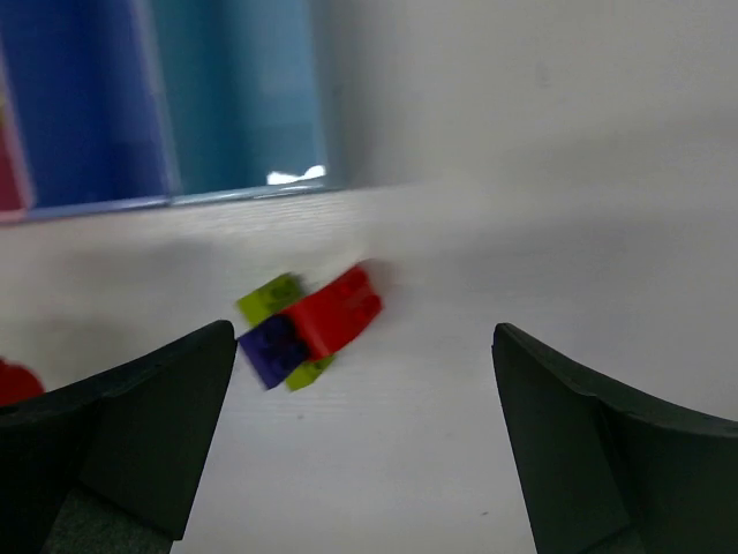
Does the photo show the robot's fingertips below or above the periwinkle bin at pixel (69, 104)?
Below.

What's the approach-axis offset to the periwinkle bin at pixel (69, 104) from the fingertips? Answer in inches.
5.8 inches.

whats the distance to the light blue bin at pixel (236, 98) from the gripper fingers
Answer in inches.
7.4 inches.

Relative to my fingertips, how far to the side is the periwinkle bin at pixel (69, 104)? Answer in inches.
Left by 6.5 inches.

